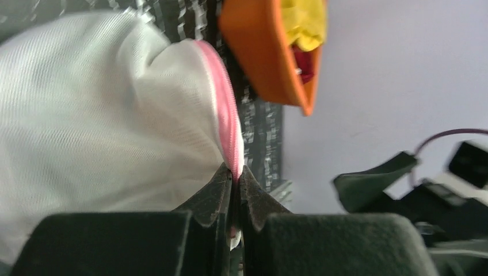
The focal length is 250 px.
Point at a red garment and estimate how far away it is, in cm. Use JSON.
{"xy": [302, 56], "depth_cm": 49.1}
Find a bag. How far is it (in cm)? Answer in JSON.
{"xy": [121, 136], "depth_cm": 18.6}
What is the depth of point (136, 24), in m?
0.217
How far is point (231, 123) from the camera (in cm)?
13.1
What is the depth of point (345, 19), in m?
0.666
